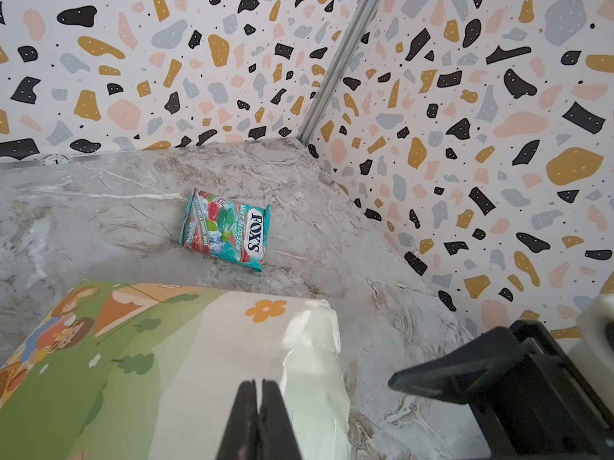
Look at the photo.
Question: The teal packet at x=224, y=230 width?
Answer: 14.2 cm

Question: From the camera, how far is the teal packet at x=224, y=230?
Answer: 50.5 cm

